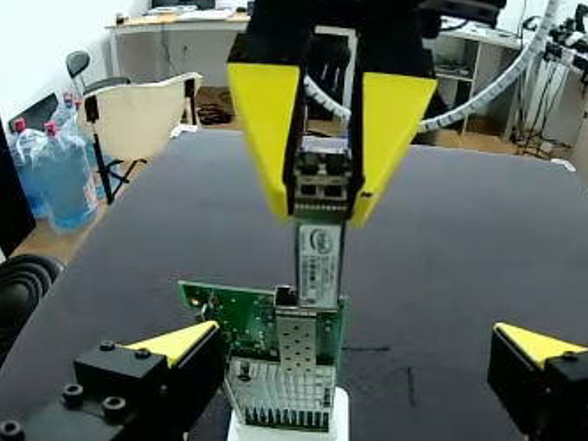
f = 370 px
From the optical module @ [316, 265], how far is pixel [294, 424]? 0.150 m.
In this picture, how far from the camera is the optical module @ [316, 265]? 0.121 m.
I need the actual distance from pixel [235, 307] to pixel [433, 313], not the on-screen one. 0.223 m.
What is the true 3D distance from pixel [195, 27] to pixel [306, 36]? 2.369 m.
How far away does pixel [119, 203] sit from the point where this was shot? 0.440 m.
